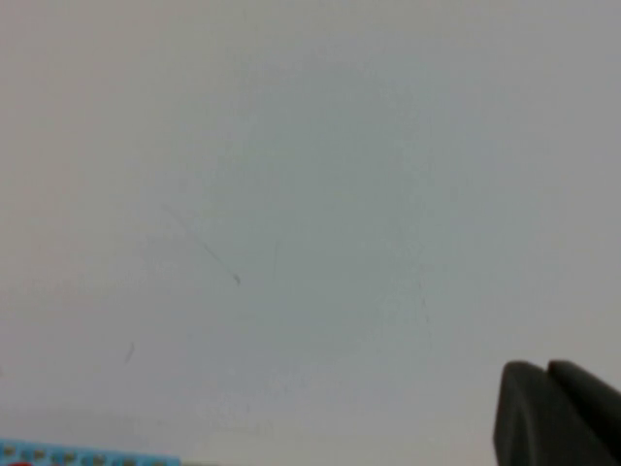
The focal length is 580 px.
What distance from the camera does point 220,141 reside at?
47.3cm

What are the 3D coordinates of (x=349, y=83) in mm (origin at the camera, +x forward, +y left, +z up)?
(457, -36, 122)

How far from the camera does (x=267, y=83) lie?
1.515ft

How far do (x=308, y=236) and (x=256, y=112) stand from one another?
108 mm

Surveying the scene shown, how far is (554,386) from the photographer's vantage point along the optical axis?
100 millimetres

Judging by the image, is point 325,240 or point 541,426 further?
point 325,240

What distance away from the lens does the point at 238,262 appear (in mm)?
492

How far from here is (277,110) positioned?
0.465 meters

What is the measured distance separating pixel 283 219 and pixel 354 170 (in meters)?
0.070

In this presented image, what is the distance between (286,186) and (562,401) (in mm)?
391

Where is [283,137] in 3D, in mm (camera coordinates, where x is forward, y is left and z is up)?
(469, 15, 82)

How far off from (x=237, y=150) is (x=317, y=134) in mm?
66

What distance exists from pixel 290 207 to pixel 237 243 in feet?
0.179

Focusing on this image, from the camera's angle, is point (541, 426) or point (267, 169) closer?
point (541, 426)

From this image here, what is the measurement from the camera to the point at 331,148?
1.533ft

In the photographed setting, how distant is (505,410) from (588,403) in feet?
0.067

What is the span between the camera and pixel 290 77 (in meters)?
0.460

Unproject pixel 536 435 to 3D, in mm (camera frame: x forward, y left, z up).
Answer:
(86, -34, -28)

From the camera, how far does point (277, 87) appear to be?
18.18 inches

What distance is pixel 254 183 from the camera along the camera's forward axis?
47.8 cm
